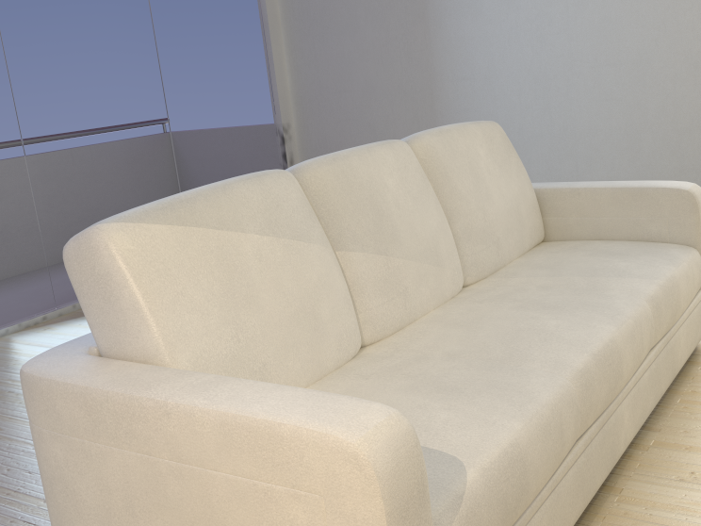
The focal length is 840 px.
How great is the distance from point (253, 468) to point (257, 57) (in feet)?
15.4

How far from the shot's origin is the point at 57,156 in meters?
4.41

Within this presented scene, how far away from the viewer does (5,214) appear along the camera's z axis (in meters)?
4.19

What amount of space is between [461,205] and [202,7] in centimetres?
322

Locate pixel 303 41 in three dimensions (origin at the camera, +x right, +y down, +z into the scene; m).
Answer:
(-0.32, -1.52, 5.73)

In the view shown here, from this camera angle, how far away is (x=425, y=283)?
2353mm

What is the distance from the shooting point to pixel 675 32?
4.37 m

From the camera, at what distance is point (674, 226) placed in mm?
2852

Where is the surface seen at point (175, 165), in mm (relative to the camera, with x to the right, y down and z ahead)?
(-1057, -591, 5092)

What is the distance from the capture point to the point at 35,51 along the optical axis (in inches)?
169

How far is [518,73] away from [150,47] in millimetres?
2169

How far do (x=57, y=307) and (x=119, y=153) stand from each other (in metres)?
0.93

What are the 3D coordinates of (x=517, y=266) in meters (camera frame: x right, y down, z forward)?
(0.55, 0.01, 2.75)

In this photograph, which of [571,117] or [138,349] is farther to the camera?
[571,117]

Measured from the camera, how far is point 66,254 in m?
1.71

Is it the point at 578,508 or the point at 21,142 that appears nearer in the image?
the point at 578,508

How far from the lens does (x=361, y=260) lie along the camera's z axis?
2.17 metres

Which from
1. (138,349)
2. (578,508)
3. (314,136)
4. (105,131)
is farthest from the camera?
(314,136)

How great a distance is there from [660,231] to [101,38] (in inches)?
126

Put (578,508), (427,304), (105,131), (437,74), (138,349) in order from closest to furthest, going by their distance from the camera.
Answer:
(138,349)
(578,508)
(427,304)
(105,131)
(437,74)

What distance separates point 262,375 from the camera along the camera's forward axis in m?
1.80

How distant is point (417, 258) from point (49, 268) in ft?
8.87

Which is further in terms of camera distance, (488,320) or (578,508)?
(488,320)
